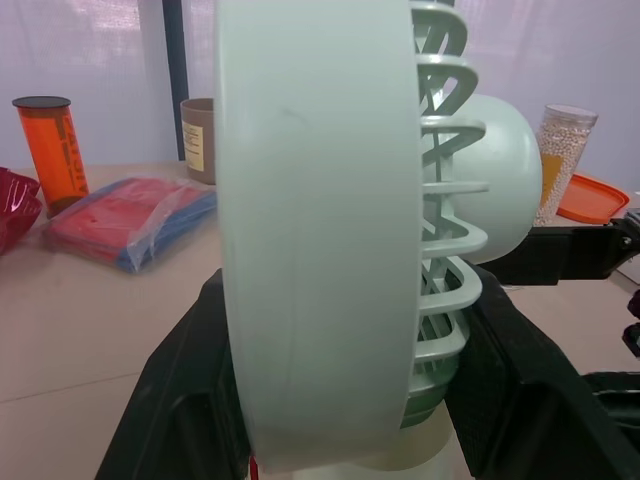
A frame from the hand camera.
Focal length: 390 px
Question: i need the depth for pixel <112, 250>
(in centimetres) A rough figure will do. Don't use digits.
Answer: thirty-four centimetres

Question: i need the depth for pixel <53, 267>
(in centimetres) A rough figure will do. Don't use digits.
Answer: thirty-five centimetres

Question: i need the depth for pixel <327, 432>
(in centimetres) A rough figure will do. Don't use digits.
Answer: six centimetres

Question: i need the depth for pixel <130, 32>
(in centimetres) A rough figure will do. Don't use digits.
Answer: sixty-one centimetres

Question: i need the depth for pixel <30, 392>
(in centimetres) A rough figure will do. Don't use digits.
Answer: twenty-four centimetres

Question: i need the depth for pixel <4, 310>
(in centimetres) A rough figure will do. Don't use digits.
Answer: thirty centimetres

